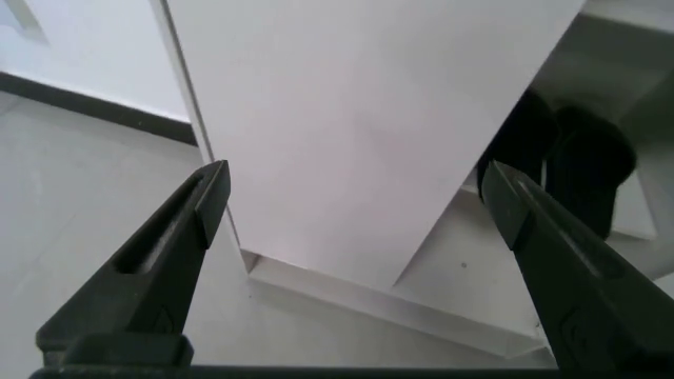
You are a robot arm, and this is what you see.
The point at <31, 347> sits forty-eight centimetres from the camera.
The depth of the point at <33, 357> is forty-eight centimetres.
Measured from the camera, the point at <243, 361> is fifty-one centimetres away.
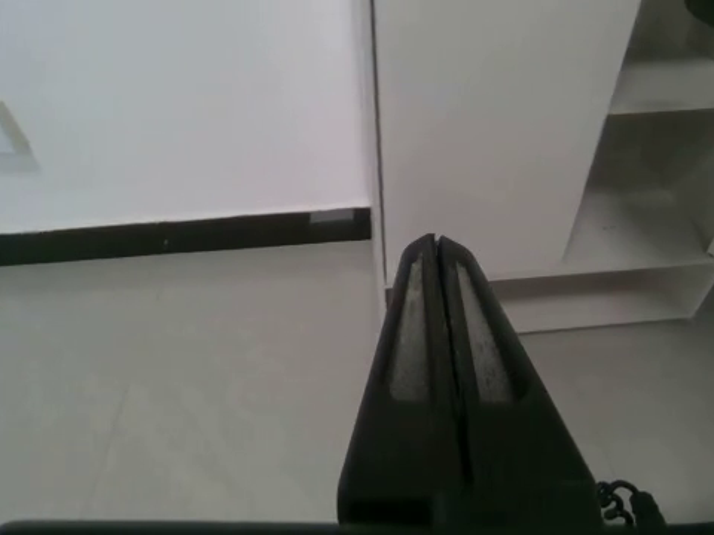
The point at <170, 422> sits fifty-five centimetres from the camera.
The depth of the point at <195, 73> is fifty-eight centimetres.
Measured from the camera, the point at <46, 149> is sixty-three centimetres away.
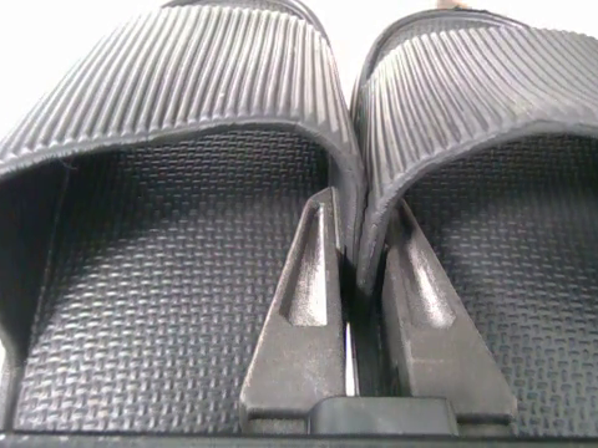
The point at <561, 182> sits thirteen centimetres from the camera.
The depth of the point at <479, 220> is twelve centimetres.
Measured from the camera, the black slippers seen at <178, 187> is thirteen centimetres away.
